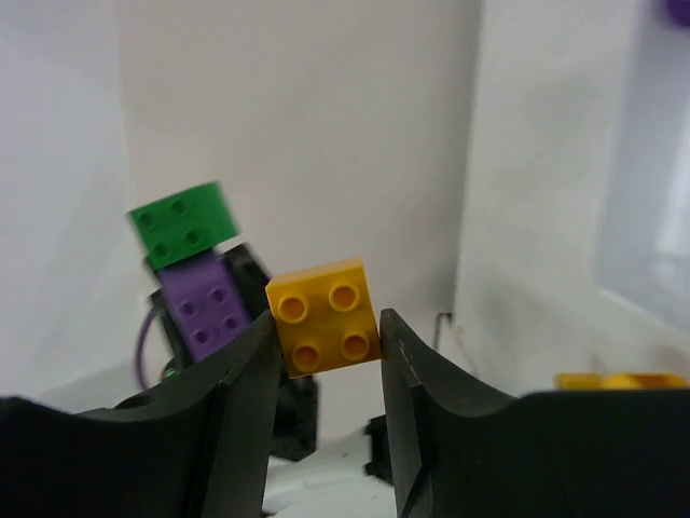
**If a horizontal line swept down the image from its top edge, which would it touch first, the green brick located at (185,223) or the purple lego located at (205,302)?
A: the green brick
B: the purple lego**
A

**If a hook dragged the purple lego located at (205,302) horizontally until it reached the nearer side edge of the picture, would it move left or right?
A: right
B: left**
B

